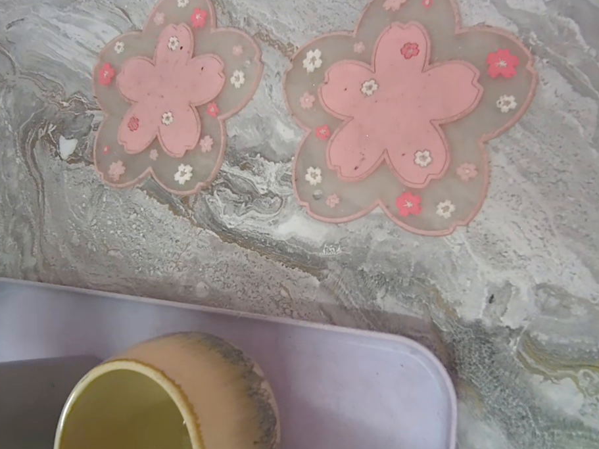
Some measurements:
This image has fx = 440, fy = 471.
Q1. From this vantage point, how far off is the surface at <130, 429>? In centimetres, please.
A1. 24.2

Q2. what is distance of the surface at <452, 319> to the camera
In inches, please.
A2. 9.5

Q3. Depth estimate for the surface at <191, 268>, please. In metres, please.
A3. 0.313

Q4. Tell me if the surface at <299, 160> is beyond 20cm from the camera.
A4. Yes.

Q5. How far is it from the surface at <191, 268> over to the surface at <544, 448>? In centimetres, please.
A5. 23.4

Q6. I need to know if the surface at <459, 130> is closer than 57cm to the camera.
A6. Yes.

